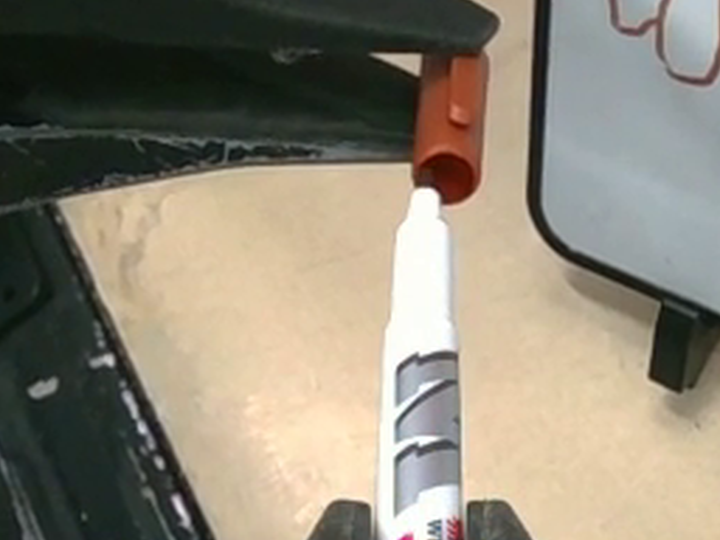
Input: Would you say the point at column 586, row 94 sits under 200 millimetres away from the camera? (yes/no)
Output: No.
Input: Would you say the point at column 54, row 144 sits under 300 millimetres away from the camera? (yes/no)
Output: Yes.
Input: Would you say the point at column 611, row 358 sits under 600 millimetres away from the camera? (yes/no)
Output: Yes.
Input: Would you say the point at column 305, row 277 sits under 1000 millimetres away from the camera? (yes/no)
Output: Yes.
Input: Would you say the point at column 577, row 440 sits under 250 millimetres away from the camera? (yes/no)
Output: No.
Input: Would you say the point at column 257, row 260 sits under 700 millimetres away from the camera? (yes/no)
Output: Yes.
